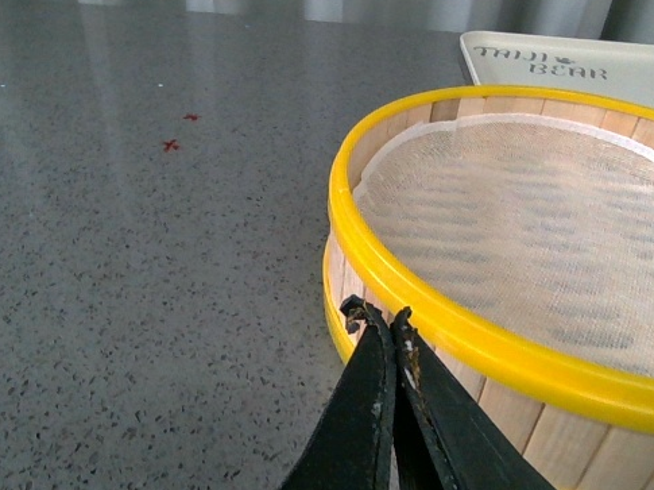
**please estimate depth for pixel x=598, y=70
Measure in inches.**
22.1 in.

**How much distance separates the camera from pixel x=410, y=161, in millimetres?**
292 mm.

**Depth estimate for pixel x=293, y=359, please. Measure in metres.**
0.227 m.

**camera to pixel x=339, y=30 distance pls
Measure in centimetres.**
63.5 cm.

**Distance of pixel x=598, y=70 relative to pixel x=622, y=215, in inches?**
14.1 in.

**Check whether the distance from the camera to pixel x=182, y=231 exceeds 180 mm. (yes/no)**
Yes.

